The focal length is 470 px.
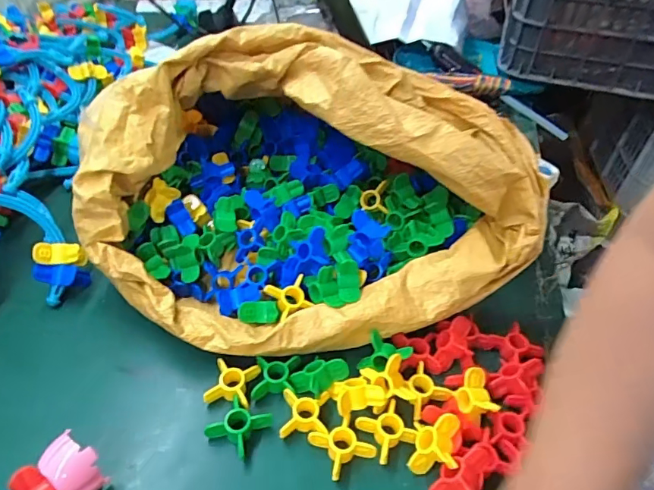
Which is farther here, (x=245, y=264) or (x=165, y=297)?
(x=245, y=264)

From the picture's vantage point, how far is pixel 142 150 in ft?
1.49

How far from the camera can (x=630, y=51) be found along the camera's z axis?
2.326 feet

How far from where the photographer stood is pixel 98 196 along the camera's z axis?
43.0 cm

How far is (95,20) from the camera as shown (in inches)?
30.81

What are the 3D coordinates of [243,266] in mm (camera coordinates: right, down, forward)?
(-91, 23, 509)

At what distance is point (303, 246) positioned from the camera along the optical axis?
488mm

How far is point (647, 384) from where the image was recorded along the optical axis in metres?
0.27

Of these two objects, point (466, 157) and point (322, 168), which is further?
point (322, 168)

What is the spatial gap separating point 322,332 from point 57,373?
0.25m

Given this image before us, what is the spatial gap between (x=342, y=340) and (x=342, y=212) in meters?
0.18

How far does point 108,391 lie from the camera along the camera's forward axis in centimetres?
43.9

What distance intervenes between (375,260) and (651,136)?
717 millimetres

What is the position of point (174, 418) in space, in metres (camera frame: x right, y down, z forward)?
(-0.135, 0.154, 0.417)

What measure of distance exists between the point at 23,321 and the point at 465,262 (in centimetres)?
44.6

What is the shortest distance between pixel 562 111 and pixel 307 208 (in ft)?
2.82

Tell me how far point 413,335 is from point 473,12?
0.72 m

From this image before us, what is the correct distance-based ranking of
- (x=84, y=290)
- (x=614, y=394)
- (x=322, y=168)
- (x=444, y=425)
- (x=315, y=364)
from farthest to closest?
(x=322, y=168) > (x=84, y=290) > (x=315, y=364) > (x=444, y=425) > (x=614, y=394)

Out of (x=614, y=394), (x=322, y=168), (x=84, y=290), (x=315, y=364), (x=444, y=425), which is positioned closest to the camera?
(x=614, y=394)

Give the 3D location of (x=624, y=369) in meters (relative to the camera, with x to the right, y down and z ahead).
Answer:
(0.176, 0.073, 0.278)

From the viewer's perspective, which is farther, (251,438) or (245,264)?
(245,264)

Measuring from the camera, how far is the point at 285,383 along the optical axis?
1.410ft

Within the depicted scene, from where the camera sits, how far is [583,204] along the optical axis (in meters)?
1.00
